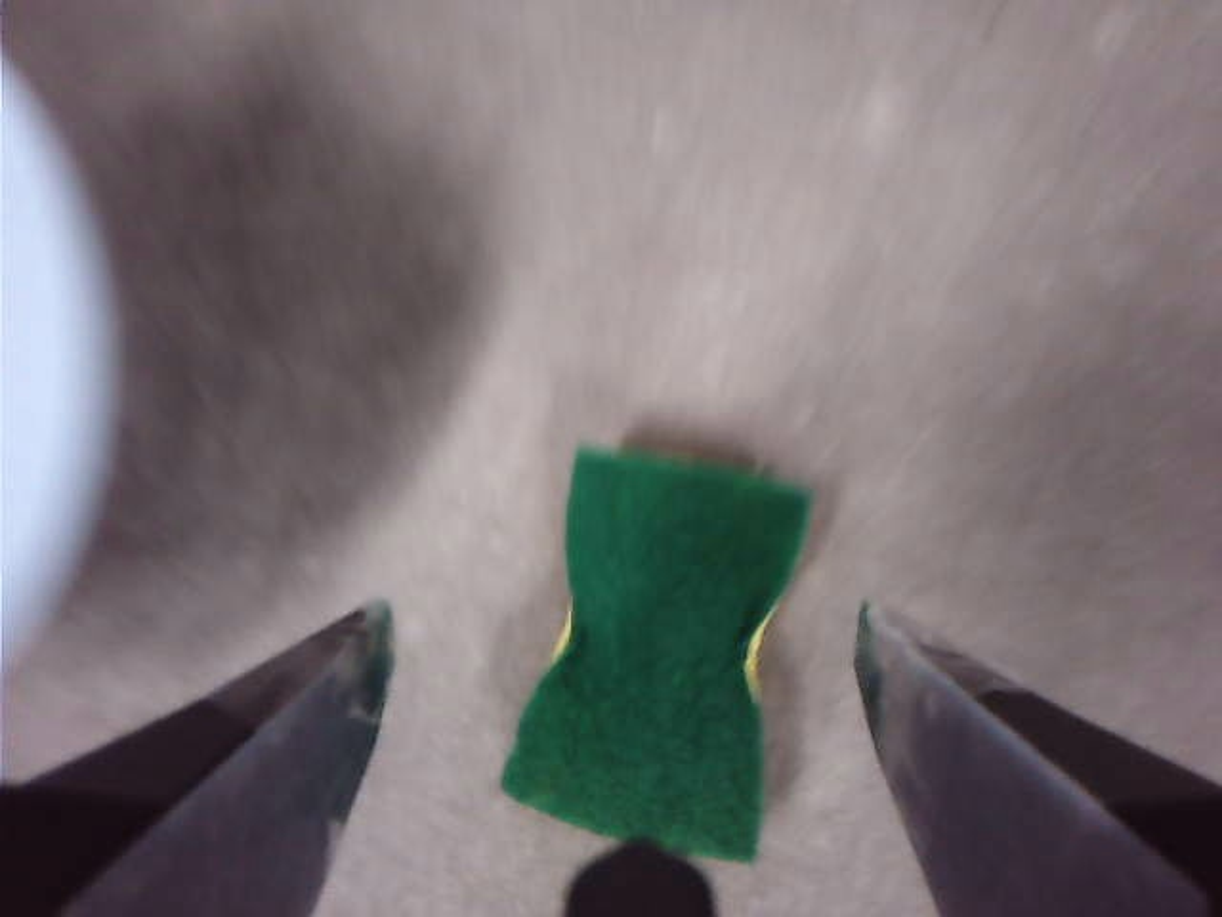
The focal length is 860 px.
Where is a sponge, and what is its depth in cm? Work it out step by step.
Position in the image: (638, 730)
Opposite edges: (623, 837), (708, 465)
Span in pixels = √((708 − 623)² + (837 − 465)²) = 382 px
Real span ≈ 9.8 cm
Distance = focal length × real span ÷ span in pixels = 860 × 9.8 ÷ 382 = 22.1 cm
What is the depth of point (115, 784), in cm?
7.7
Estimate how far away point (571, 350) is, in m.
0.284
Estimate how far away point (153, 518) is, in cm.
27.9
